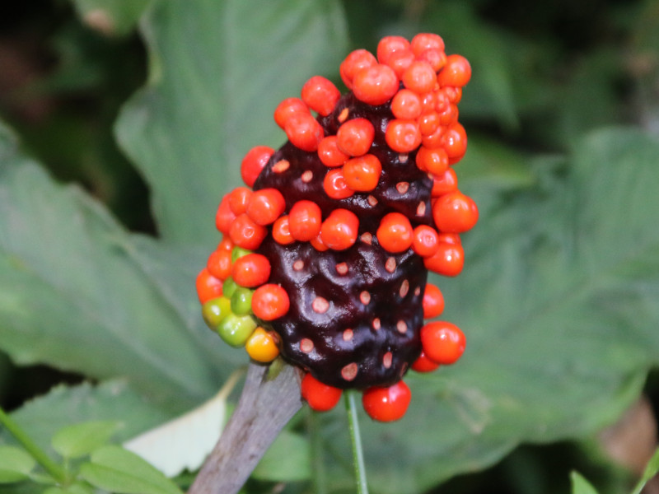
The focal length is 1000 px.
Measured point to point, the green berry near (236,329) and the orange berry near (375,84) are 2.3 in apart.
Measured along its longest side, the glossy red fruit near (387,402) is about 0.4 in.
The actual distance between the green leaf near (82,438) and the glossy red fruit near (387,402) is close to 2.6 in.
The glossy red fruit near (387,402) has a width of 0.3 in.
